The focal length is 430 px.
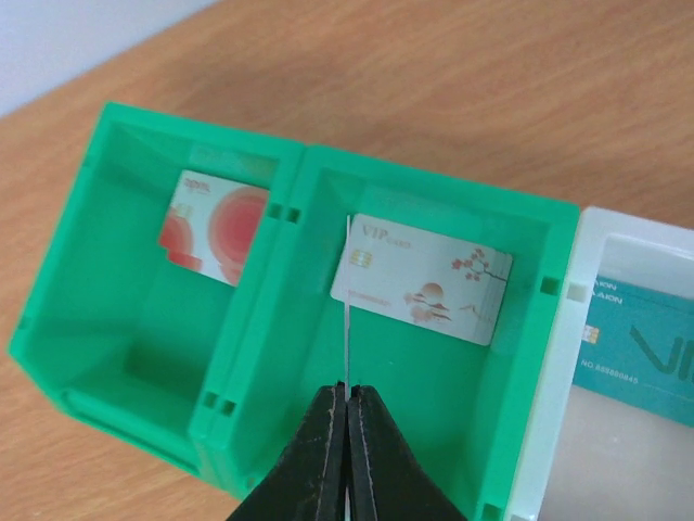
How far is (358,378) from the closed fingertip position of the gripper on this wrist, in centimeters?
15.9

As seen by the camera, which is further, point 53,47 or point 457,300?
point 53,47

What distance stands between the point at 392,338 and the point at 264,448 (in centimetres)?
9.2

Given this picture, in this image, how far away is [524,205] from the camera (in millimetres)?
176

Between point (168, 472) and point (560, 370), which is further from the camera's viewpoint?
point (168, 472)

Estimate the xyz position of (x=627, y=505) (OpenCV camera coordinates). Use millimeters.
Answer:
(142, 124, 212)

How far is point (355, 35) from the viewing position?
29.2cm

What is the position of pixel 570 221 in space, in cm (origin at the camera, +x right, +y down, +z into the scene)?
(9.1, -1.4, 16.9)

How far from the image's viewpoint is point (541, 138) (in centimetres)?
25.5

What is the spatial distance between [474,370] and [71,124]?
1.130ft

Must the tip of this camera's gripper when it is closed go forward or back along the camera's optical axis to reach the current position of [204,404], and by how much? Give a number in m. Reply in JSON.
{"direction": "forward", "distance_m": 0.090}

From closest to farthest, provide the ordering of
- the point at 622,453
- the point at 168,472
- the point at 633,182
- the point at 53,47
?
the point at 622,453
the point at 633,182
the point at 168,472
the point at 53,47

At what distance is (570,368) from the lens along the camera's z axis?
15.9cm

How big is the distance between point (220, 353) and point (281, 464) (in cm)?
13.5

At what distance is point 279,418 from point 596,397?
0.17 meters

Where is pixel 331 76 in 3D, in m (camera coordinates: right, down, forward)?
(-0.009, -0.123, 0.290)

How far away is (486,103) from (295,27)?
5.76 inches

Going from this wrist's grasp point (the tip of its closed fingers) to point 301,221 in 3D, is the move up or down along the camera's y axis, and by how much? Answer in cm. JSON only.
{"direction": "up", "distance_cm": 5.0}

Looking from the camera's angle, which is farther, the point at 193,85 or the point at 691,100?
the point at 193,85

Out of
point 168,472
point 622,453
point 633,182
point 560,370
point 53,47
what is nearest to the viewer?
point 560,370

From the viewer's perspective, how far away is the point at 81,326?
0.24 metres

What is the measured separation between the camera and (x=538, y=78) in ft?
0.86

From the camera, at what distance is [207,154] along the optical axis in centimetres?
23.4

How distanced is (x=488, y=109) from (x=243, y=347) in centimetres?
20.3

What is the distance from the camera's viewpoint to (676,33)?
249 mm

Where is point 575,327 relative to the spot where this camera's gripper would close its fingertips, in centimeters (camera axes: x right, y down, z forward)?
(8.8, -0.7, 6.6)

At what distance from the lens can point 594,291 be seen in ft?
0.73
